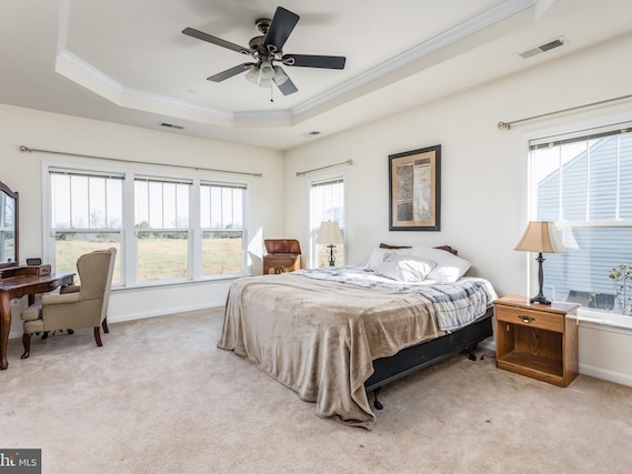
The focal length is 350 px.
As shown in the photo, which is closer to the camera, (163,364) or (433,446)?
(433,446)

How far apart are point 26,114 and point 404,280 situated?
4728 millimetres

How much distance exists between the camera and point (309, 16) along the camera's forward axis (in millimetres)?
2704

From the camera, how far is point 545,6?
2308 mm

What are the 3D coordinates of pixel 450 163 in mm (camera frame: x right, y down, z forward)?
(1492, -813, 3814)

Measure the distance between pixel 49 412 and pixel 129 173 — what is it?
332 cm

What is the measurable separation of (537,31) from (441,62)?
0.72 meters

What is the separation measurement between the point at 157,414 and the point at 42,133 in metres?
3.84

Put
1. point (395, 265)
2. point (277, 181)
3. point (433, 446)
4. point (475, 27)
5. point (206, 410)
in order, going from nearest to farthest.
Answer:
point (433, 446)
point (206, 410)
point (475, 27)
point (395, 265)
point (277, 181)

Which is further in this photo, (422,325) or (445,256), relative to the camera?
(445,256)

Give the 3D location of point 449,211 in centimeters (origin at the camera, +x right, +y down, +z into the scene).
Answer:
(148, -28, 383)

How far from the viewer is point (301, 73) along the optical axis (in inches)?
145

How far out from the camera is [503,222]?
11.0 ft

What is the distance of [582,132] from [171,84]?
4.12 meters

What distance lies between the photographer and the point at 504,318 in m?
2.89

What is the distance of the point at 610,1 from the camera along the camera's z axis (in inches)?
86.8

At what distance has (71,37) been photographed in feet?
9.65

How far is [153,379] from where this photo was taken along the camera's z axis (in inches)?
112

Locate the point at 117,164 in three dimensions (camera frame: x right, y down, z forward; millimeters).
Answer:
(-2690, -978, 4716)

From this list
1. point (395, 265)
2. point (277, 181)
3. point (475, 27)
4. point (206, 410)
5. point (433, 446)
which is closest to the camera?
point (433, 446)

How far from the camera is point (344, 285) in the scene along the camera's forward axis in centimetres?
315

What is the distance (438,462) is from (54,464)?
1963 millimetres

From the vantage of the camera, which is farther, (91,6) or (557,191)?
(557,191)
